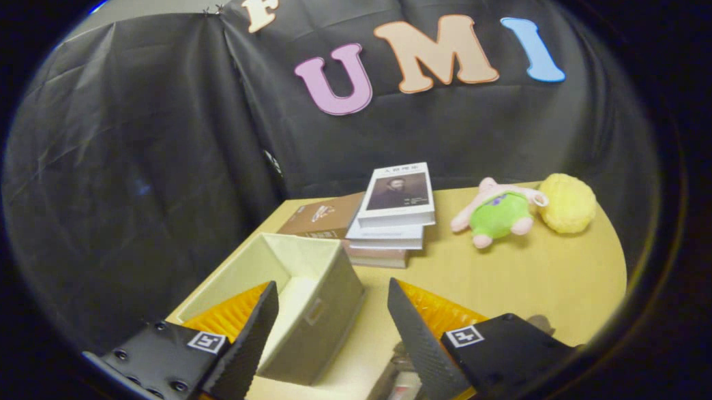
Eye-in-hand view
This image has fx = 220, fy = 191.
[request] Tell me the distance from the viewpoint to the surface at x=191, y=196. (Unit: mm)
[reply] 671 millimetres
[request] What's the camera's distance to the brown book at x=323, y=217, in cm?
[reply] 61.6 centimetres
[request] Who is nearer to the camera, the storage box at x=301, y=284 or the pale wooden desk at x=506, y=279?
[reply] The pale wooden desk
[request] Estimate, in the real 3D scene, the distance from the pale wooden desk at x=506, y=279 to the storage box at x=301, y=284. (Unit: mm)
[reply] 427 millimetres
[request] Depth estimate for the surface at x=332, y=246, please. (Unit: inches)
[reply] 13.2 inches
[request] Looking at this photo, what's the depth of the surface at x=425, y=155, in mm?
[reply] 820 millimetres
